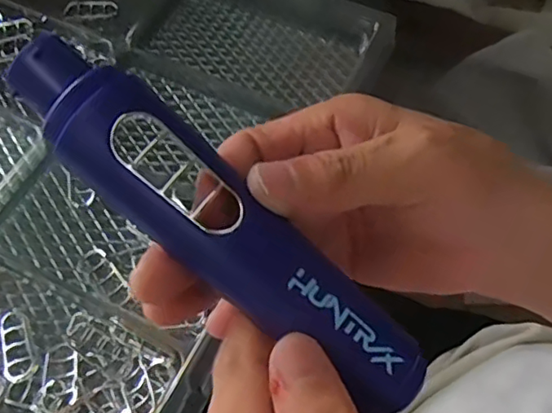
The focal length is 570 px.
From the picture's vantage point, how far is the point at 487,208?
0.213 metres

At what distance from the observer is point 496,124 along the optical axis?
88.2 cm

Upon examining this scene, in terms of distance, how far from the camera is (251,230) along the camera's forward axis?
18.7cm

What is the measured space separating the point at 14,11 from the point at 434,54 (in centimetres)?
69.5

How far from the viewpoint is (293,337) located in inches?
7.12

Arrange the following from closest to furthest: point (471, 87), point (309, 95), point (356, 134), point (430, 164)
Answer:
1. point (430, 164)
2. point (356, 134)
3. point (309, 95)
4. point (471, 87)

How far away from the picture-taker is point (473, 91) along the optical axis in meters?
0.872

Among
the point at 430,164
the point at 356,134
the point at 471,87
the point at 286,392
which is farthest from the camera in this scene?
the point at 471,87

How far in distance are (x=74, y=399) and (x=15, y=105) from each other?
0.273 meters

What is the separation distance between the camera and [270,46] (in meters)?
0.536

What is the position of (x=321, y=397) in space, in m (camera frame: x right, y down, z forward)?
(0.014, 0.058, 0.172)

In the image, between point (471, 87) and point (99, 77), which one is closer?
point (99, 77)

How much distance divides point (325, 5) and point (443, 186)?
0.361 metres

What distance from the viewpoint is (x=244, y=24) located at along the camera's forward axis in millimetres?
548

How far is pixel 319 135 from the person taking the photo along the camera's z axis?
222 mm

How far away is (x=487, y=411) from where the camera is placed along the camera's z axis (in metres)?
0.354

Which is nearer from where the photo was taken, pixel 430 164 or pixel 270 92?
pixel 430 164

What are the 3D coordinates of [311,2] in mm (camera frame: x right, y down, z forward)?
(33, -187, 524)

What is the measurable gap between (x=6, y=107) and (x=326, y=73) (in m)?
0.285

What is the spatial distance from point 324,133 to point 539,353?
290 mm

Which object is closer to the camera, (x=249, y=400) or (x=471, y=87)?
(x=249, y=400)

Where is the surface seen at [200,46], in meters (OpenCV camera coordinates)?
(-0.071, -0.151, 0.540)

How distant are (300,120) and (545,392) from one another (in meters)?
0.253
